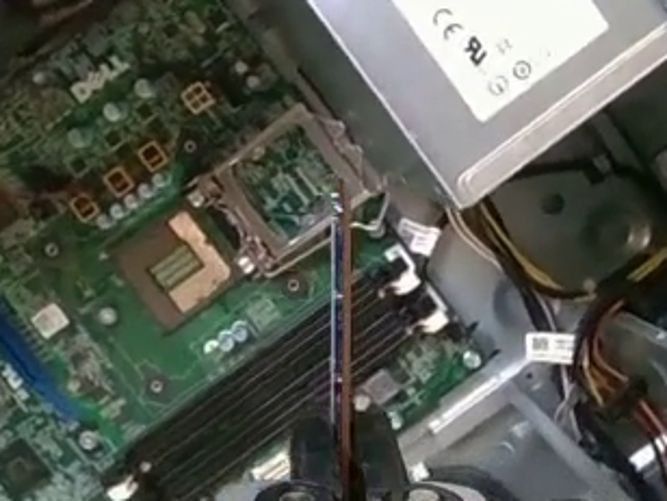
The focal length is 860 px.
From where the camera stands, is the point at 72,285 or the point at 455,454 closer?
the point at 72,285

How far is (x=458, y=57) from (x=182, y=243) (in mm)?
178

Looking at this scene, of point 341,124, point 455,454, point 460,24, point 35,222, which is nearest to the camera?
point 460,24

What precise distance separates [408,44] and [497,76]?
0.025 metres

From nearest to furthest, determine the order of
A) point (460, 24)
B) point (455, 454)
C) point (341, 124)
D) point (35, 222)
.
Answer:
point (460, 24)
point (341, 124)
point (35, 222)
point (455, 454)

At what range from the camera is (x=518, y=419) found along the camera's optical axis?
402mm

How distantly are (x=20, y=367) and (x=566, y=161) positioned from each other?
0.836ft

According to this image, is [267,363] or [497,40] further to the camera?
[267,363]

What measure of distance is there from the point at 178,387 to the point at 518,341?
6.06 inches

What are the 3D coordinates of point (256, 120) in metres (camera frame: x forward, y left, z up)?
(0.361, 0.033, 0.056)

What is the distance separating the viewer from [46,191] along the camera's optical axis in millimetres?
357

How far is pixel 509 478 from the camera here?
0.407 m

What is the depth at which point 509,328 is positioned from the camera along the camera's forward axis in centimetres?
39.5

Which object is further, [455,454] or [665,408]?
[455,454]

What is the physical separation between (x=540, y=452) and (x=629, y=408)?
5.4 centimetres

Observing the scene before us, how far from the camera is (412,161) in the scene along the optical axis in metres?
0.248

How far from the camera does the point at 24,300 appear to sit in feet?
1.197

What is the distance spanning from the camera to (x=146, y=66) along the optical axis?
35.6 centimetres

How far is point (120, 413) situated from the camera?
37.5cm

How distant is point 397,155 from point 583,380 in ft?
0.500

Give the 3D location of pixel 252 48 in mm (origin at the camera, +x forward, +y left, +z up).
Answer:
(358, 35, 86)

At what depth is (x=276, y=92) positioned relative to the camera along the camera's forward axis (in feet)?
1.183

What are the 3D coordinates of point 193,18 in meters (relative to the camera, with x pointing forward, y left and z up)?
(0.352, 0.059, 0.098)
